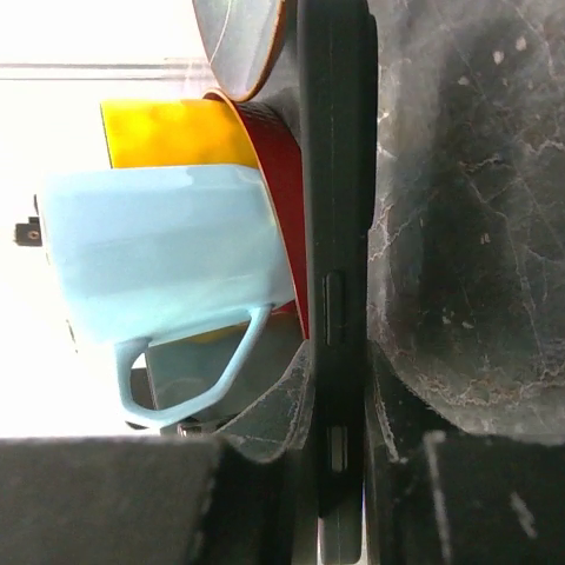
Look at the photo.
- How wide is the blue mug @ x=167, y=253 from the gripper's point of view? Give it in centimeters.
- 8.7 cm
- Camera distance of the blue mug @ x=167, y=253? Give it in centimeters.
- 18.2 cm
